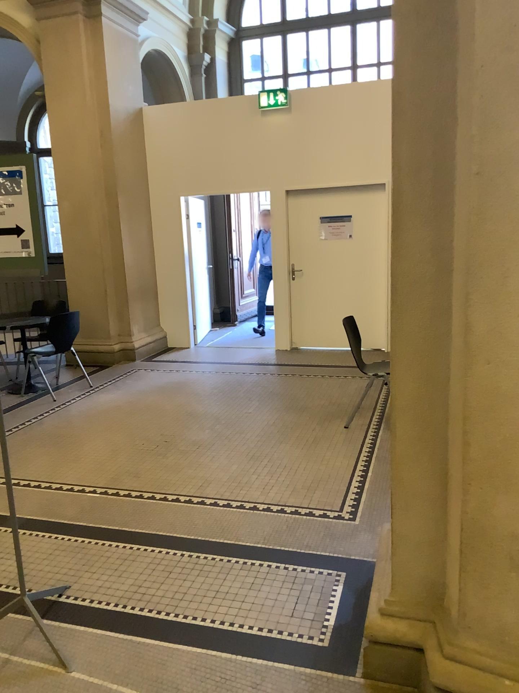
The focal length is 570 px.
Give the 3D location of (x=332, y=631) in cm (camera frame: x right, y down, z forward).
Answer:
(28, 111, 219)

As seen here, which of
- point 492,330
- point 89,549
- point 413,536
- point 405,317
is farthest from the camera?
point 89,549

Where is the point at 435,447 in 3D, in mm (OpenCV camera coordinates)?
(568, 346, 1846)

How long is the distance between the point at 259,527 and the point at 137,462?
126 centimetres

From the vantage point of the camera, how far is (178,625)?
89.6 inches

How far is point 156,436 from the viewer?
4430mm

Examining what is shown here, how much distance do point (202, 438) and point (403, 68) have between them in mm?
3213

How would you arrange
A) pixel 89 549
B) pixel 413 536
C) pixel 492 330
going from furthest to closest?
pixel 89 549, pixel 413 536, pixel 492 330

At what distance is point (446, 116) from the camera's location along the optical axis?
164 centimetres

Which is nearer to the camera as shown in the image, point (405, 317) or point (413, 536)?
point (405, 317)

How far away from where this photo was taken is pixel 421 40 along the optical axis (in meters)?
1.62

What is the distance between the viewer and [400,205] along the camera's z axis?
1734mm

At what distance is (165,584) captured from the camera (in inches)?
100

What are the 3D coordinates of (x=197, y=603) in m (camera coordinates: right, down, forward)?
(-0.26, 1.11, 2.41)

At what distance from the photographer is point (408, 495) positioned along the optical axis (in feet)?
6.26

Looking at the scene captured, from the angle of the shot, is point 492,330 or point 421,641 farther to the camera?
point 421,641

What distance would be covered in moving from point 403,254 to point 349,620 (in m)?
1.46

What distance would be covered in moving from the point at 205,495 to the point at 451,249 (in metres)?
2.30

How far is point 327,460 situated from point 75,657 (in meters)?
2.07

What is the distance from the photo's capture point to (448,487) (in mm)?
1801

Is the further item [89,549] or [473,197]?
[89,549]

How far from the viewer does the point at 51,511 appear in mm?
3277

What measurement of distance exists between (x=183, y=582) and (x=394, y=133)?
2034mm
